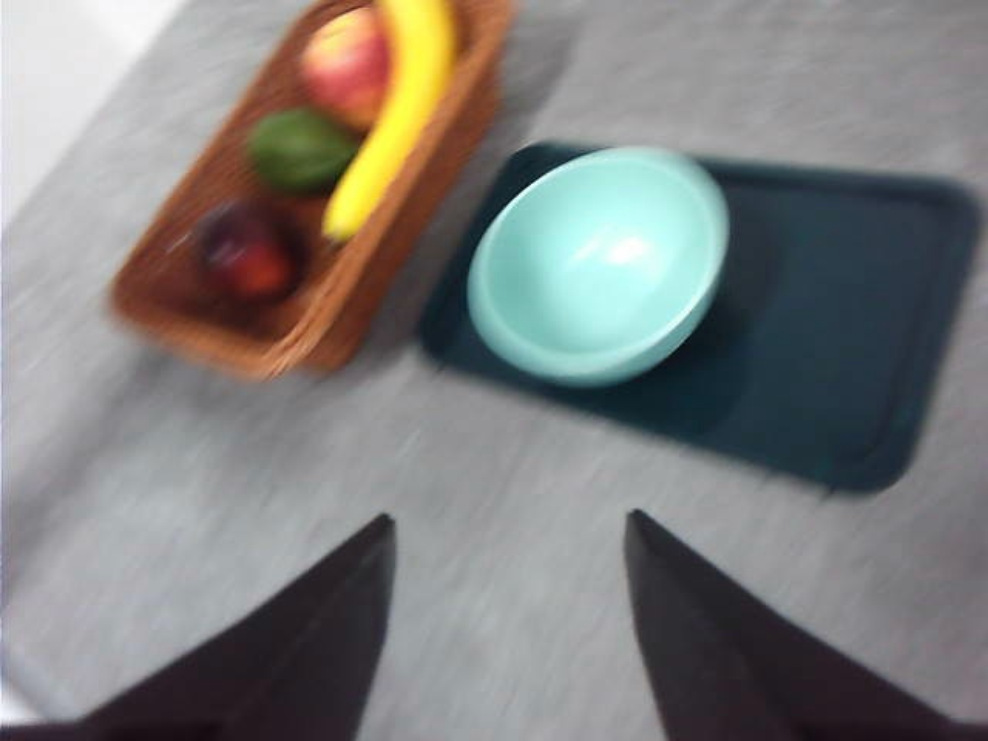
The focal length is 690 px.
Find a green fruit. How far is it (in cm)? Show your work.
Pixel: (301, 147)
Endpoints: (271, 189), (322, 114)
Size in the image = sqrt((322 - 271)^2 + (189 - 114)^2) = 91 px
True size ≈ 6.2 cm
Distance = focal length * true size / size in the image = 690 * 6.2 / 91 = 47.0 cm
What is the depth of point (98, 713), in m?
0.069
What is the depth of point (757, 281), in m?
0.355
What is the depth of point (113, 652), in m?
0.405
